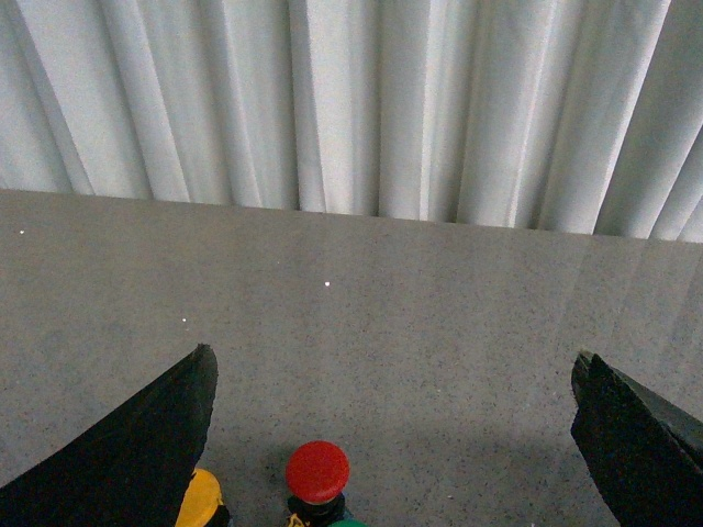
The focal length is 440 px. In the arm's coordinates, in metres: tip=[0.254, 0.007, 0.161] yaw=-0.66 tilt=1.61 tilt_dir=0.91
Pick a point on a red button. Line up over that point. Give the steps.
Red button: pixel (319, 472)
Where the gripper would land: below the image
Error right in the image ≈ -0.024 m
Error up in the image ≈ 0.093 m
Image right, in the arm's axes = (cos(yaw), sin(yaw)) = (cos(-0.66), sin(-0.66)) = (0.790, -0.613)
Image up, in the arm's axes = (-sin(yaw), cos(yaw)) = (0.613, 0.790)
Move = error right * image right + error up * image up = -0.024 * (0.790, -0.613) + 0.093 * (0.613, 0.790) = (0.038, 0.088) m
New position = tip + move = (0.254, 0.007) + (0.038, 0.088) = (0.292, 0.095) m
Distance to move = sqrt(0.038^2 + 0.088^2) = 0.096 m
Lined up to begin with (within 0.02 m)? 0.096 >= 0.02, so no
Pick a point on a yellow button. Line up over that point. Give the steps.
Yellow button: pixel (201, 499)
Where the gripper would land: below the image
Error right in the image ≈ -0.090 m
Error up in the image ≈ 0.077 m
Image right, in the arm's axes = (cos(yaw), sin(yaw)) = (cos(-0.66), sin(-0.66)) = (0.790, -0.613)
Image up, in the arm's axes = (-sin(yaw), cos(yaw)) = (0.613, 0.790)
Move = error right * image right + error up * image up = -0.090 * (0.790, -0.613) + 0.077 * (0.613, 0.790) = (-0.024, 0.116) m
New position = tip + move = (0.254, 0.007) + (-0.024, 0.116) = (0.230, 0.123) m
Distance to move = sqrt((-0.024)^2 + 0.116^2) = 0.118 m
Lined up to begin with (within 0.02 m)? 0.118 >= 0.02, so no
